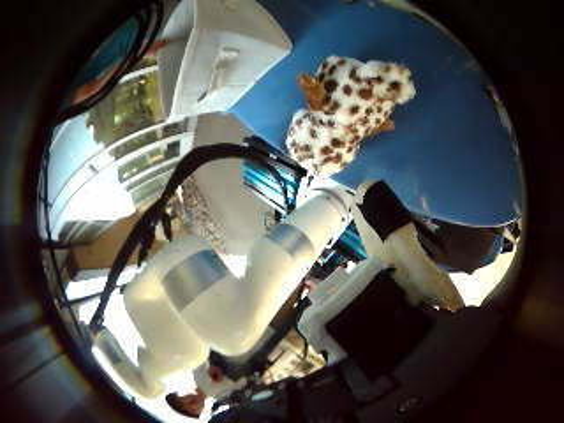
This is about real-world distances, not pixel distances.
distance the spot at (194, 129) and the spot at (180, 312) -> That's roughly 318.7 cm.
The spot at (194, 129) farther than the spot at (326, 166) by? -> 208.0 cm behind.
What distance separates the spot at (323, 108) from the camera? -> The depth is 10.3 cm.
The spot at (316, 110) is how far from the spot at (326, 166)? -> roughly 6.1 cm
Estimate depth: the spot at (316, 110). -> Somewhere near 11.0 cm.
